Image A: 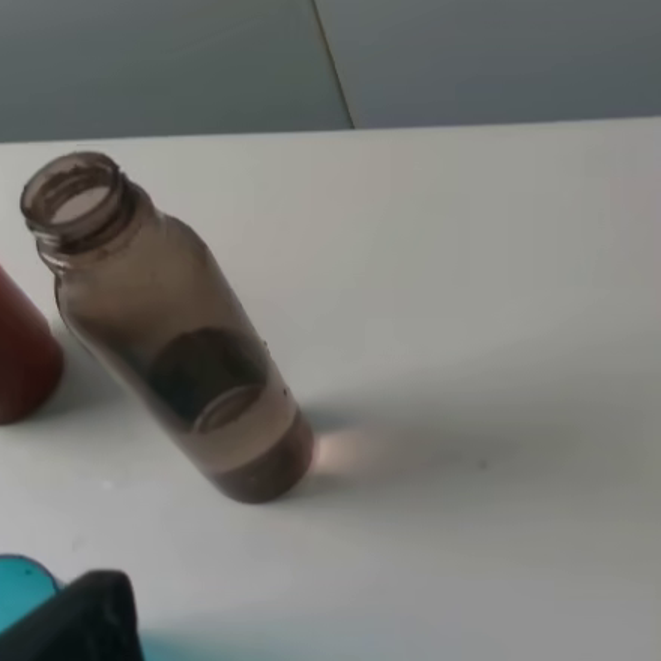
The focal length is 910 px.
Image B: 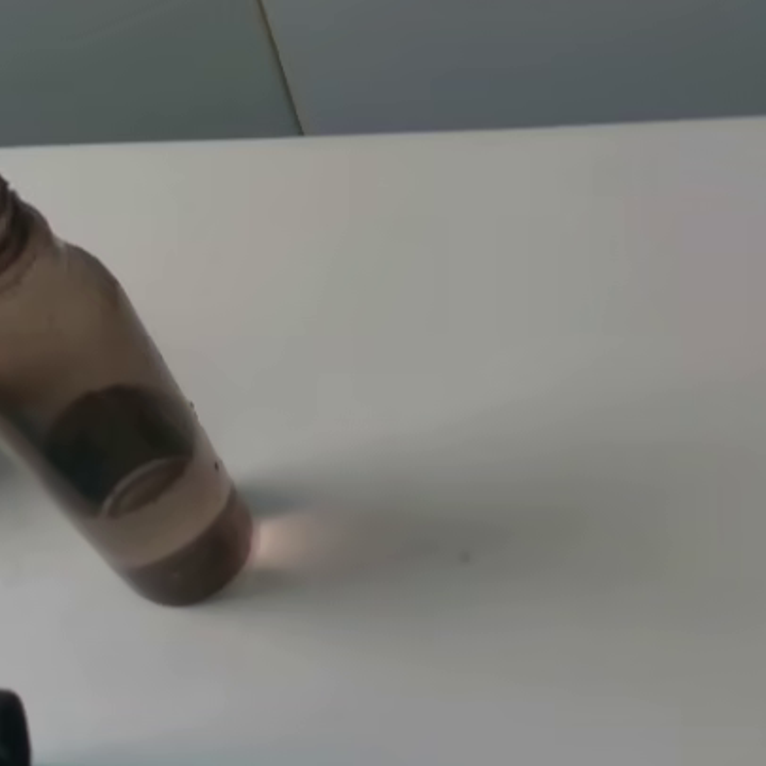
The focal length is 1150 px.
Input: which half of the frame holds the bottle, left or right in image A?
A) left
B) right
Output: A) left
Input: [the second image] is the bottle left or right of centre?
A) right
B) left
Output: B) left
